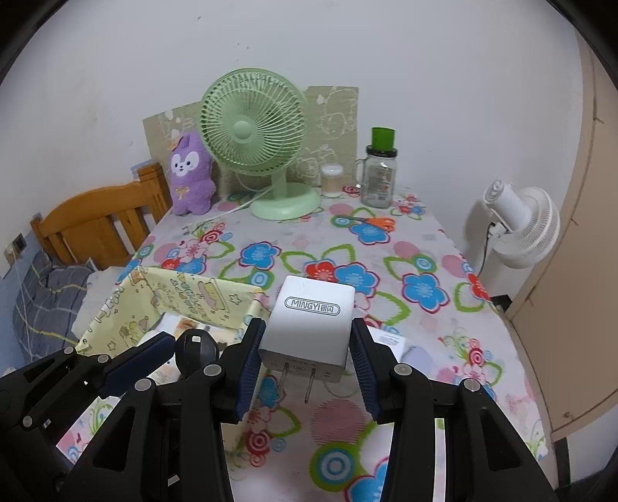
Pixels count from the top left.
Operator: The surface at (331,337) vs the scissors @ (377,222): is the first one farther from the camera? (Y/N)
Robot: N
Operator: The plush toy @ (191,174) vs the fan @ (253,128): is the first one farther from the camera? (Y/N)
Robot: Y
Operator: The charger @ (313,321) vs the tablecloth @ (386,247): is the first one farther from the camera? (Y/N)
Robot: N
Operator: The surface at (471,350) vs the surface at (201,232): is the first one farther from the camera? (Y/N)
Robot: N
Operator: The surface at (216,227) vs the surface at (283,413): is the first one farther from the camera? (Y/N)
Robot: Y
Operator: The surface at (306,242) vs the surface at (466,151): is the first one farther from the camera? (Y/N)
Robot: N
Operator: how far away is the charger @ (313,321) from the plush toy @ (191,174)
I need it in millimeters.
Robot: 548
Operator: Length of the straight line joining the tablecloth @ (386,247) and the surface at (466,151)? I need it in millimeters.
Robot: 485
